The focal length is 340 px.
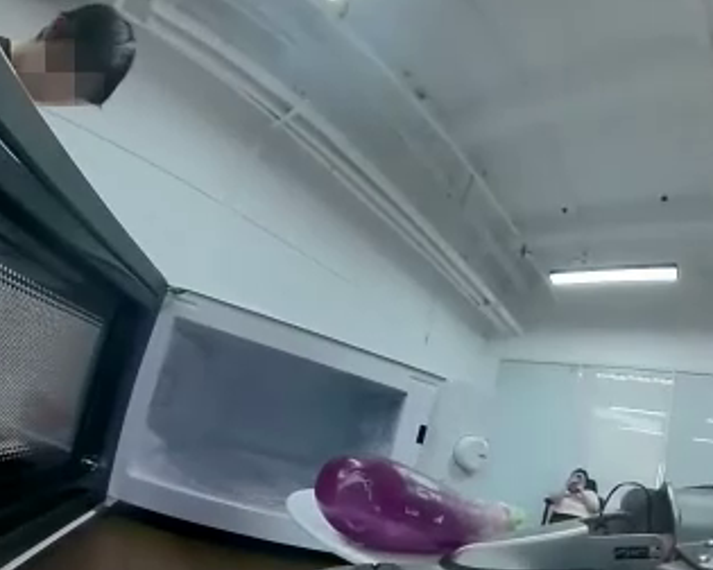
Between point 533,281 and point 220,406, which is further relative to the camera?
point 533,281

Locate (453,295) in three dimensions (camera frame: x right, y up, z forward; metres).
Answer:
(1.138, -0.092, 3.972)

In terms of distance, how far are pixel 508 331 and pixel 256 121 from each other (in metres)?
3.67

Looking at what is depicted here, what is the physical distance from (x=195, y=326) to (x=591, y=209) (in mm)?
4027

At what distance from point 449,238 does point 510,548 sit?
3.52 m

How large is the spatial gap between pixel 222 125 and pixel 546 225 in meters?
3.35

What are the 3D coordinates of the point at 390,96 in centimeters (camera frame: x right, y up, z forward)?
(24.4, 151.0, 270.7)

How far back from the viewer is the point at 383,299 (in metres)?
3.34

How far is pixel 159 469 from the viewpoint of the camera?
0.33m

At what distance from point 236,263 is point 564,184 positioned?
10.277ft

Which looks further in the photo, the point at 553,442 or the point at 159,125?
the point at 553,442

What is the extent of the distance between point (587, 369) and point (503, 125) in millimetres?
2777

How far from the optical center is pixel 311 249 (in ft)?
9.54

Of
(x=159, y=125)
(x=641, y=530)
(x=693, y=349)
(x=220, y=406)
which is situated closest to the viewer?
(x=641, y=530)

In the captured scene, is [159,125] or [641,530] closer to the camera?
[641,530]

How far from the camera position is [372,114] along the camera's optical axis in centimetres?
288.7

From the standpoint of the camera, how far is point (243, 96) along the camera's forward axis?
2373mm

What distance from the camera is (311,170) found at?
2.95 meters

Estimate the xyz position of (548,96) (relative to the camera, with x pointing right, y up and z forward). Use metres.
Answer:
(1.524, 1.665, 2.607)

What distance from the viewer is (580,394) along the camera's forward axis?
10.773 ft

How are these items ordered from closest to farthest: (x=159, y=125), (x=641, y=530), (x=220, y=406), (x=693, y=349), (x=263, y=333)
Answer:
(x=641, y=530) → (x=263, y=333) → (x=220, y=406) → (x=159, y=125) → (x=693, y=349)

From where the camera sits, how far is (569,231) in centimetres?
362.3

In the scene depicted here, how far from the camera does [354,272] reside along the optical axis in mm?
3151
